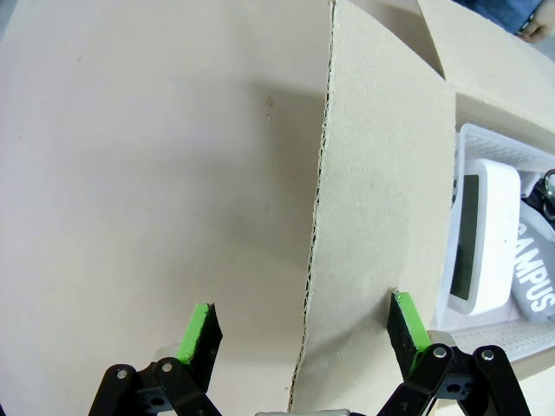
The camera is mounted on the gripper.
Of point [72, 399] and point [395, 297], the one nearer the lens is point [395, 297].
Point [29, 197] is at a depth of 23.3 centimetres.
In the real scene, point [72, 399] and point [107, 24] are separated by 39.2 centimetres, point to point.
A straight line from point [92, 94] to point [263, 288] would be 23.5 centimetres long.
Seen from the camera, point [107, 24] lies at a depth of 23.4 centimetres.
